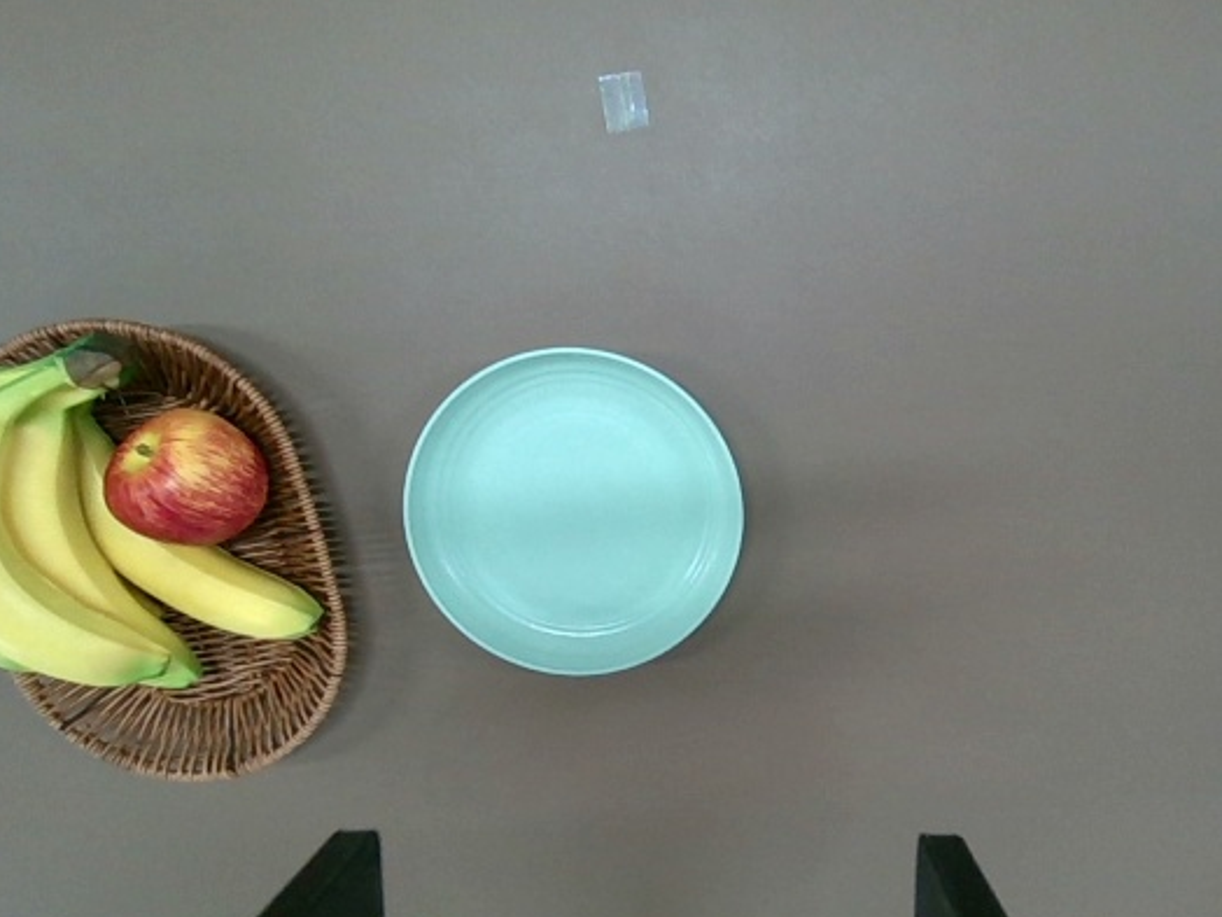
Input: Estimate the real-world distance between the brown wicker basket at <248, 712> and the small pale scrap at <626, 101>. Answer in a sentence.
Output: The 3D distance between the brown wicker basket at <248, 712> and the small pale scrap at <626, 101> comes to 43.5 centimetres.
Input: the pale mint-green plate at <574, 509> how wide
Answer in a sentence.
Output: From the image, the width of the pale mint-green plate at <574, 509> is estimated at 19.9 centimetres.
